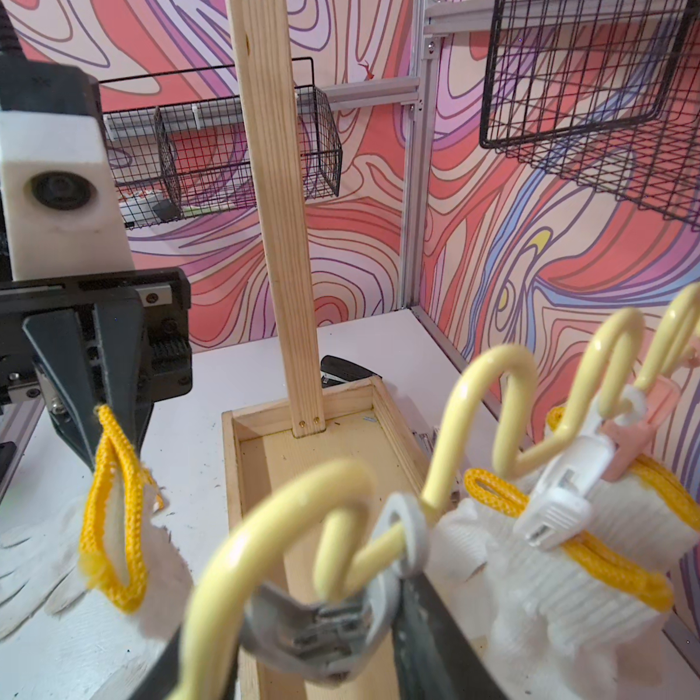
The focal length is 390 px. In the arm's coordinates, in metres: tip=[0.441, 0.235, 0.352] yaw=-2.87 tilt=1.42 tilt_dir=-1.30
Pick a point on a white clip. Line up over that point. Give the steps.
White clip: pixel (554, 518)
Spot straight below the gripper: below the image
Offset right in the image ≈ 0.085 m
Offset up in the image ≈ 0.036 m
Image right, in the arm's axes = (cos(yaw), sin(yaw)) = (cos(-2.87), sin(-2.87)) = (-0.963, -0.268)
Image up, in the arm's axes = (-sin(yaw), cos(yaw)) = (0.268, -0.963)
Move = offset right × image right + offset up × image up = 0.085 × (-0.963, -0.268) + 0.036 × (0.268, -0.963) = (-0.072, -0.057) m
Goal = tip + move = (0.441, 0.235) + (-0.072, -0.057) = (0.369, 0.178) m
Length of the move = √((-0.072)² + (-0.057)²) = 0.092 m
Already lined up (within 0.02 m)? 0.092 ≥ 0.02, so no
